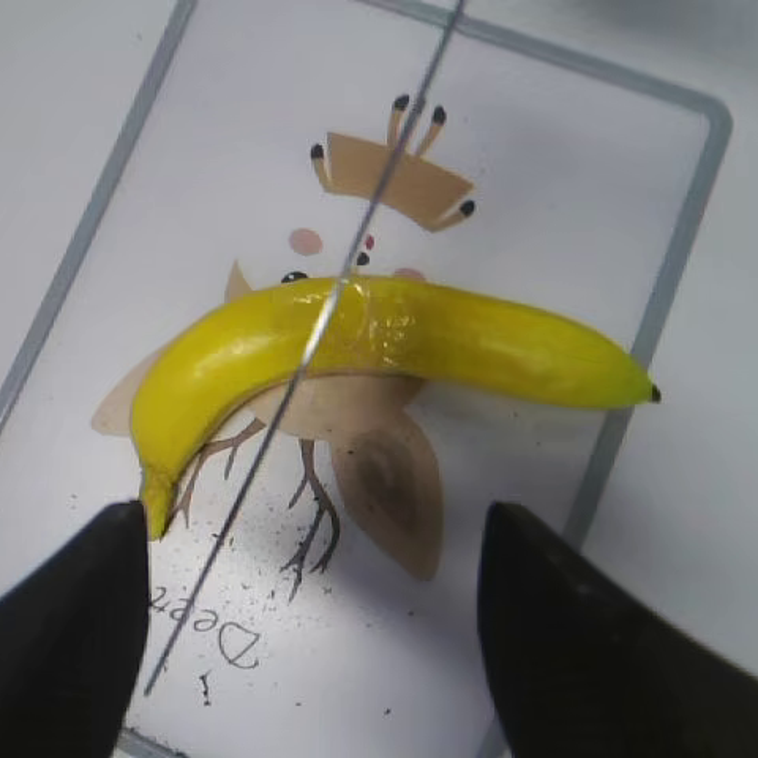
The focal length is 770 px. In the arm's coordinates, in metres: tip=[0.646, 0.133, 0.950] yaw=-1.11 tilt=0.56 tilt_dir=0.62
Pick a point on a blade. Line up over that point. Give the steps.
Blade: at (330, 303)
Going straight down, the gripper lands at: (350, 531)
Gap right in the image ≈ -0.005 m
Gap up in the image ≈ 0.077 m
Image right, in the arm's axes = (cos(yaw), sin(yaw)) = (cos(-1.11), sin(-1.11)) = (0.445, -0.896)
Image up, in the arm's axes = (-sin(yaw), cos(yaw)) = (0.896, 0.445)
Move = gap right × image right + gap up × image up = -0.005 × (0.445, -0.896) + 0.077 × (0.896, 0.445) = (0.067, 0.039) m
Goal = tip + move = (0.646, 0.133) + (0.067, 0.039) = (0.713, 0.172) m
Length of the move = √(0.067² + 0.039²) = 0.078 m
Lined up already (within 0.02 m)? 0.078 ≥ 0.02, so no
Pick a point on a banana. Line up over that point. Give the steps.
Banana: at (394, 324)
Going straight down, the gripper lands at: (350, 531)
Gap right in the image ≈ 0.016 m
Gap up in the image ≈ 0.070 m
Image right, in the arm's axes = (cos(yaw), sin(yaw)) = (cos(-1.11), sin(-1.11)) = (0.445, -0.896)
Image up, in the arm's axes = (-sin(yaw), cos(yaw)) = (0.896, 0.445)
Move = gap right × image right + gap up × image up = 0.016 × (0.445, -0.896) + 0.070 × (0.896, 0.445) = (0.070, 0.017) m
Goal = tip + move = (0.646, 0.133) + (0.070, 0.017) = (0.716, 0.150) m
Length of the move = √(0.070² + 0.017²) = 0.072 m
Lined up already (within 0.02 m)? 0.072 ≥ 0.02, so no
